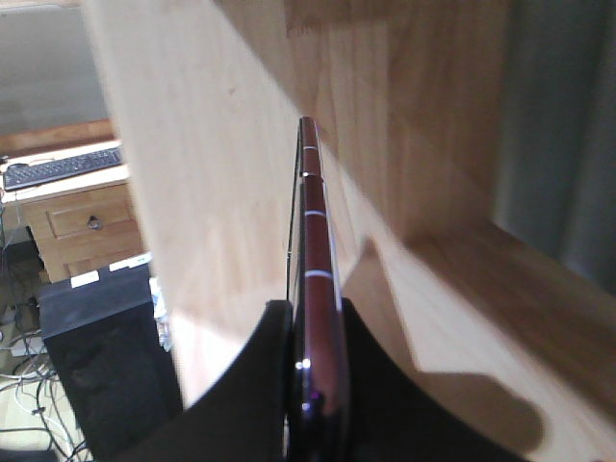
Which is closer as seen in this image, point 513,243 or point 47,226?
point 513,243

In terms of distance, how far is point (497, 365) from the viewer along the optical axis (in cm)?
29.6

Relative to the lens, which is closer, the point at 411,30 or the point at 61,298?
the point at 411,30

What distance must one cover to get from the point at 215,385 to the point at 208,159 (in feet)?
0.796

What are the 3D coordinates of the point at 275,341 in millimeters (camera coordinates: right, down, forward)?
(-6, 25, 95)

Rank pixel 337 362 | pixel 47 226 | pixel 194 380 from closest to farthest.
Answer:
pixel 337 362, pixel 194 380, pixel 47 226

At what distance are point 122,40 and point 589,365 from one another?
33.4cm

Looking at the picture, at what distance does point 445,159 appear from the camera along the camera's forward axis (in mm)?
389

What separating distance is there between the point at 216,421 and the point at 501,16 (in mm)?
378

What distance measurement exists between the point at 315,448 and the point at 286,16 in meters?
0.278

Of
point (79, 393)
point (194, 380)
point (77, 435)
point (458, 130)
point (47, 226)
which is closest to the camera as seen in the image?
point (194, 380)

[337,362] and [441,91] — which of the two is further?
[441,91]

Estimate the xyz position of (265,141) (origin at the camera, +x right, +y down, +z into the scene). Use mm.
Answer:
(-28, -51, 320)

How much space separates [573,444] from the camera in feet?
0.806

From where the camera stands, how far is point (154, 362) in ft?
4.278

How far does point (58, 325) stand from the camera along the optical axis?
1167 mm

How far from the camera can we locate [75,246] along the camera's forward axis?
1703mm

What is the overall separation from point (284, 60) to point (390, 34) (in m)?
0.080

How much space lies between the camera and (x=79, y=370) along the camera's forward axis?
1.204 metres

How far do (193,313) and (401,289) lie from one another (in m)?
0.159

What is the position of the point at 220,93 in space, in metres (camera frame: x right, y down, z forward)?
(-0.054, -0.077, 0.298)

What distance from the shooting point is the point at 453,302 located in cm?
35.4

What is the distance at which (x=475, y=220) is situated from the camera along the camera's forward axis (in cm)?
42.9
